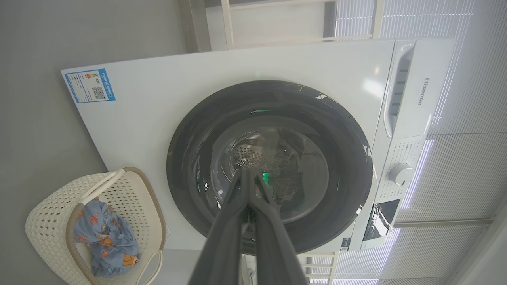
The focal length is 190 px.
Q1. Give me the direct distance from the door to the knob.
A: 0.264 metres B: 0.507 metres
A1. B

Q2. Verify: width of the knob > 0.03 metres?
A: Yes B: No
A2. A

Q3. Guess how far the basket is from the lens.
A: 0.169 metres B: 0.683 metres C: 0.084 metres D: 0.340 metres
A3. D

